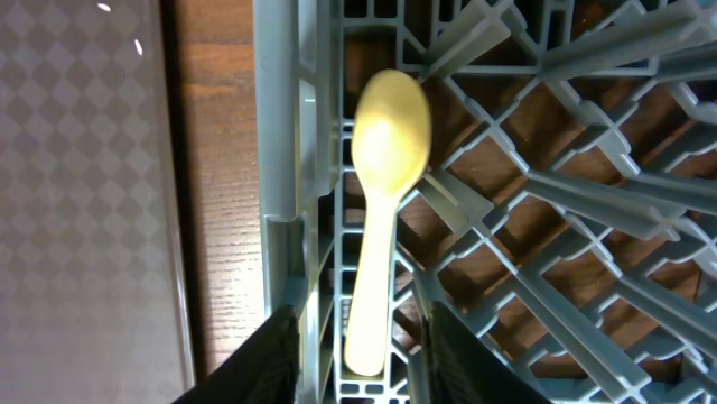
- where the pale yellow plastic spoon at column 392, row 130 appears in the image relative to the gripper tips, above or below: above
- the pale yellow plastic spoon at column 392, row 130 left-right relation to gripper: right
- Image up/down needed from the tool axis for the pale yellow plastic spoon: up
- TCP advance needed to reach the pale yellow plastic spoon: 0.073 m
